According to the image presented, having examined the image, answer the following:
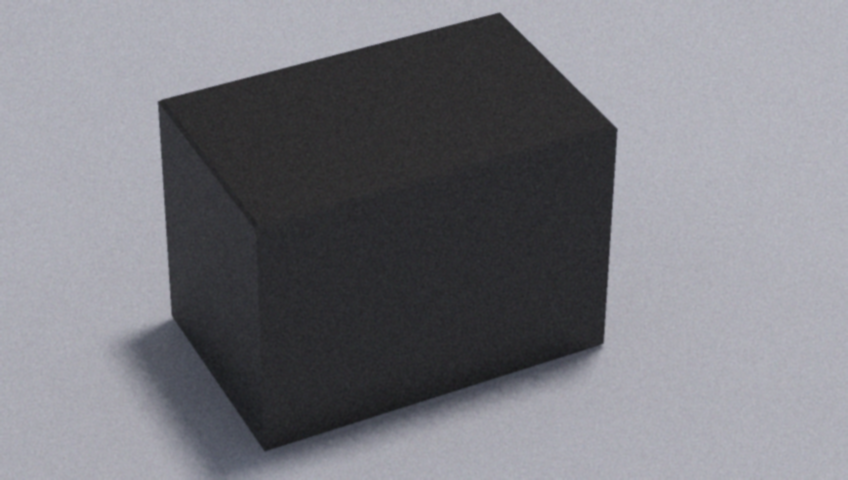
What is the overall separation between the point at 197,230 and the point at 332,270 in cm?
3.5

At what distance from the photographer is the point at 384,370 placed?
20.00 inches

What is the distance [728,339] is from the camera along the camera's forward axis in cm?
53.6

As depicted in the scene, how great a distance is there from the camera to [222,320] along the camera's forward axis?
19.97 inches

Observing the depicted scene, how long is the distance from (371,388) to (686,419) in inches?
2.54

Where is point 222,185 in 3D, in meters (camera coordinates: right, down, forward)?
(-0.038, -0.010, 0.484)

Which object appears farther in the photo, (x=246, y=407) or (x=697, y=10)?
(x=697, y=10)

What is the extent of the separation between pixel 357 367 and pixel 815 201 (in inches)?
5.13

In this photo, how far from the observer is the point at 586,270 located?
519 mm

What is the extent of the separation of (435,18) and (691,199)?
9.7 centimetres

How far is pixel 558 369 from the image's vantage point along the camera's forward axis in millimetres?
528

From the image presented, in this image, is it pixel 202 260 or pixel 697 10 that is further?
pixel 697 10

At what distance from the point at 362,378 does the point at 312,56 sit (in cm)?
14.0

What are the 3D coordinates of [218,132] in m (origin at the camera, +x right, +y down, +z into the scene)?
(-0.040, -0.021, 0.498)

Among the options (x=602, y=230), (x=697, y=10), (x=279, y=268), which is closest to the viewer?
(x=279, y=268)

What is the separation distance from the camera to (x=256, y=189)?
48.2 cm

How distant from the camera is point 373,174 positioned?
486mm

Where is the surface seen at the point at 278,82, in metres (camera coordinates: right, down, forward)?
(-0.029, -0.032, 0.512)

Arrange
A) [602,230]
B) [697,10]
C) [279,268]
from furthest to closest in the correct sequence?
[697,10] → [602,230] → [279,268]

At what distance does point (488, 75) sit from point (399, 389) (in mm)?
66

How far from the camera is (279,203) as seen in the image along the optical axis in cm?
47.8

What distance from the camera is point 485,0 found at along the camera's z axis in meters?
0.65

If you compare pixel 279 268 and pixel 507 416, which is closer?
pixel 279 268
